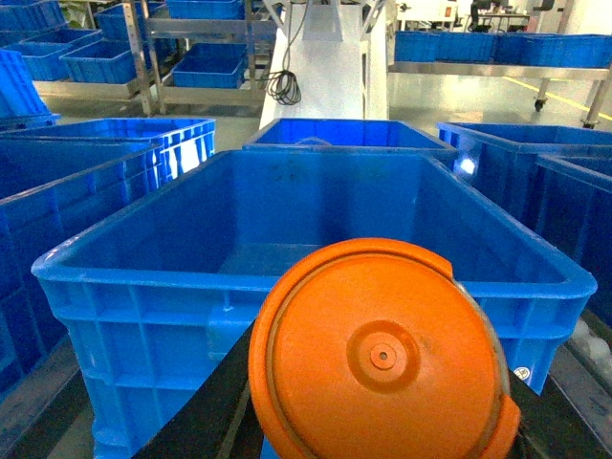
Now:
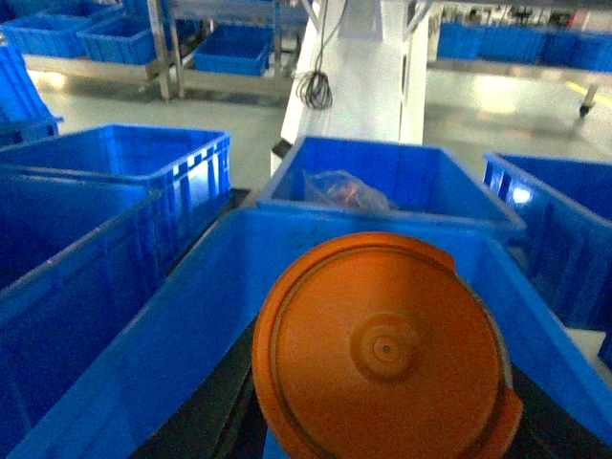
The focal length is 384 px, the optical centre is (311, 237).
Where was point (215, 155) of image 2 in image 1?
[202, 136]
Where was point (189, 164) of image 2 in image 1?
[181, 137]
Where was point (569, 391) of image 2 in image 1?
[469, 212]
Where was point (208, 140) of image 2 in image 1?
[195, 123]
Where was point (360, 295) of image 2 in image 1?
moved
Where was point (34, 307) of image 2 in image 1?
[77, 200]
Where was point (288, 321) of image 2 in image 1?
moved
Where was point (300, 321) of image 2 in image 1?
moved
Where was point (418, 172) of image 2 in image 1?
[381, 143]
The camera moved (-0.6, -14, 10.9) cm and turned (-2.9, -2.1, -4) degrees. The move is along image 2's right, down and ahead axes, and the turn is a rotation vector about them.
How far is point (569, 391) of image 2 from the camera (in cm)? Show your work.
Match in image 1: (469, 212)
Lens distortion: small
Corrected for the turn = (469, 212) rotated by (2.9, 2.1, 4) degrees = (488, 204)
Shift in y = 204 - 391 = -187 px
Pixels from centre = 204 - 237 = -33 px
Depth = (focal length * move down - pixels from centre * move ahead) / shift = (384 * (-14) - (-33) * 10.9) / (-187) = (-5376 - (-359.7)) / (-187) = -5016.3 / (-187) = 26.8 cm
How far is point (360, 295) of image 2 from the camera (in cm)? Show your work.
Match in image 1: it moved, so can't triangulate
Depth by eye ≈ 6.6 cm
